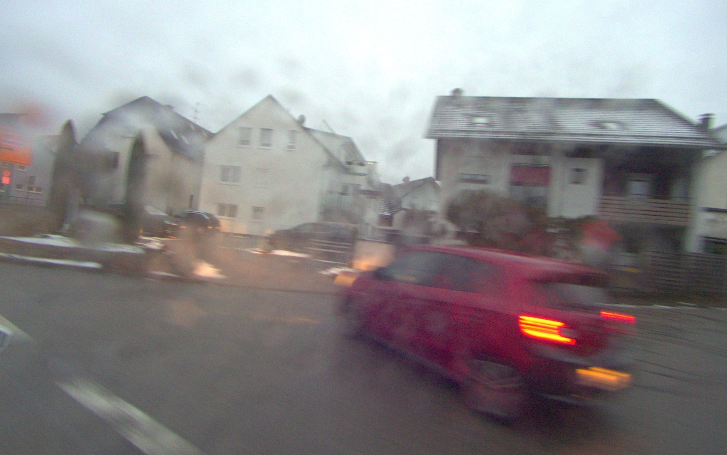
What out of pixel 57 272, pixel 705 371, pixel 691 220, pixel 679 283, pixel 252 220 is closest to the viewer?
pixel 705 371

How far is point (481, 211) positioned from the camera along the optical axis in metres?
13.7

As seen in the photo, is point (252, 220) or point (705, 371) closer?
point (705, 371)

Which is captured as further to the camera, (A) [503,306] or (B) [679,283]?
(B) [679,283]

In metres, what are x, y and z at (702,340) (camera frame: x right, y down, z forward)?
(6.97, 2.03, 7.71)

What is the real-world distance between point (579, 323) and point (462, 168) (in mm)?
16905

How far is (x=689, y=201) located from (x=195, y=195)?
115 ft

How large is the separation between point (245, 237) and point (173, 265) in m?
20.6

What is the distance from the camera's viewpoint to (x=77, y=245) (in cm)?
1041

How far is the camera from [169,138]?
3135 centimetres

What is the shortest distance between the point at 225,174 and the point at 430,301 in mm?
28707

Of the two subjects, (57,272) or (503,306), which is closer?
(503,306)

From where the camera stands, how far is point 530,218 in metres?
14.5

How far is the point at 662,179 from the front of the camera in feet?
61.6

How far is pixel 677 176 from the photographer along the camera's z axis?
60.4 ft

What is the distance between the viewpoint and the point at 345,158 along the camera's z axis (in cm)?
3382

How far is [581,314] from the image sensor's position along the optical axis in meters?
3.12

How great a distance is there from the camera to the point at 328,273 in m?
12.7

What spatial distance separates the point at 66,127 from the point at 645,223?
24.5 meters

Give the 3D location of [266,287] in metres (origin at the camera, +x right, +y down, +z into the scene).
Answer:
(-2.38, 1.16, 8.99)

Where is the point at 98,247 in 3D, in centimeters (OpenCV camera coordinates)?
(-759, 27, 1064)

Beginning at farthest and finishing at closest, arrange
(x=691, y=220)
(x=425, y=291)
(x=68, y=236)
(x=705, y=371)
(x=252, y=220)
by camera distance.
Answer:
(x=252, y=220) > (x=691, y=220) > (x=68, y=236) > (x=705, y=371) > (x=425, y=291)

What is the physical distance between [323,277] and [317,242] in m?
6.41
